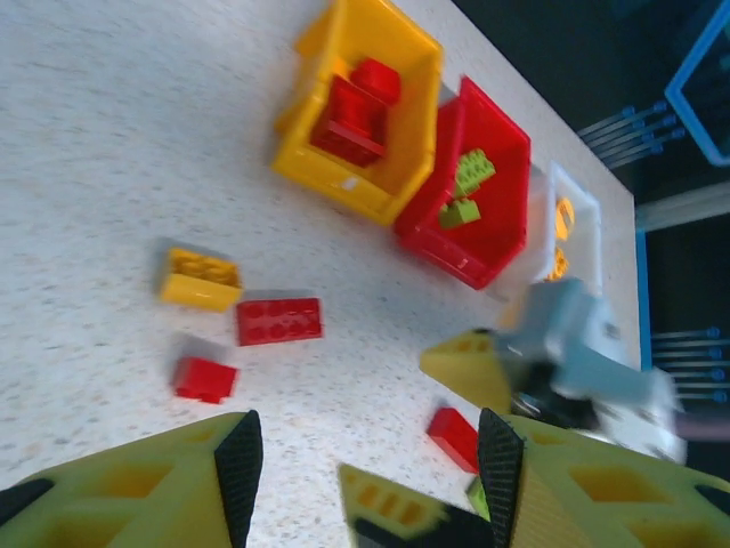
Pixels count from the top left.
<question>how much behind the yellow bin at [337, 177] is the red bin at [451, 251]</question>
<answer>around 7.0 cm</answer>
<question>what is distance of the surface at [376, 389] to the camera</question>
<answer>around 39.6 cm</answer>
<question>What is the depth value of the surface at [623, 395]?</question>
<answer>around 12.3 cm</answer>
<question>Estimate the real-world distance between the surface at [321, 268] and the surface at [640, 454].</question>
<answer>around 32.6 cm</answer>
